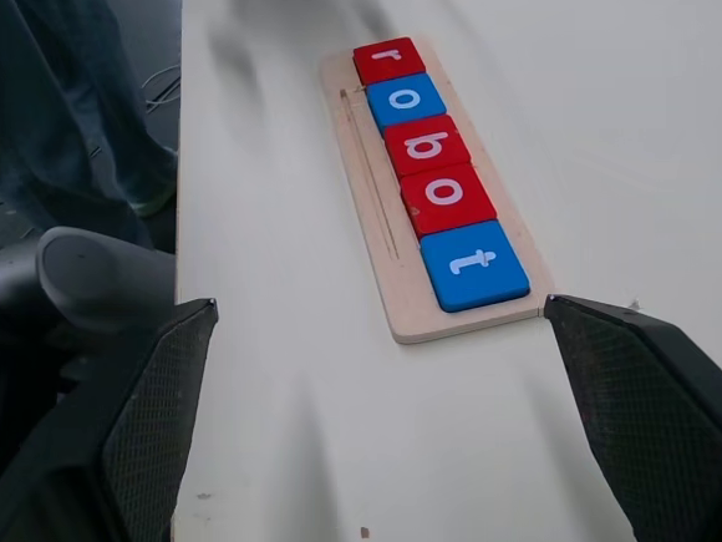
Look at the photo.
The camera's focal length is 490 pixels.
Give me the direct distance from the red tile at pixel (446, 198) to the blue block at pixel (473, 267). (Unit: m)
About 0.033 meters, straight-line.
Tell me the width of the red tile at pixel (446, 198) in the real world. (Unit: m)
About 0.032 meters.
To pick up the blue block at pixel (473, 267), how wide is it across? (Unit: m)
About 0.032 meters, judging by the image.
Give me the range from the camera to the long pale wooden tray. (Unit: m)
Roughly 0.178 meters from the viewpoint.
